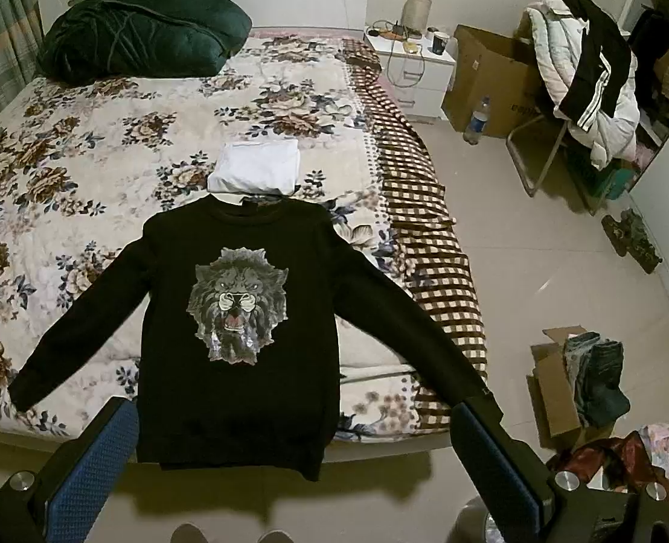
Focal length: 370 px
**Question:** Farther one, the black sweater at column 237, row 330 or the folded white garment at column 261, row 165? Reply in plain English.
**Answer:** Measured from the camera, the farther of the black sweater at column 237, row 330 and the folded white garment at column 261, row 165 is the folded white garment.

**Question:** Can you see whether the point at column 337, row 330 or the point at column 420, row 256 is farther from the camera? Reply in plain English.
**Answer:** Looking at the point at column 337, row 330 and the point at column 420, row 256, the one further back is the point at column 420, row 256.

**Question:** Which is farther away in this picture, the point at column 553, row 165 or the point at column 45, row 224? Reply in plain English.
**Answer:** Between the point at column 553, row 165 and the point at column 45, row 224, the greater distance from the camera belongs to the point at column 553, row 165.

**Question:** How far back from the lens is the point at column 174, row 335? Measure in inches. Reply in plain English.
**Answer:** From the look of it, the point at column 174, row 335 is 26.0 inches from the camera.

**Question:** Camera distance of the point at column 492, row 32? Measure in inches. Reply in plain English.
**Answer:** The camera is separated from the point at column 492, row 32 by 69.0 inches.

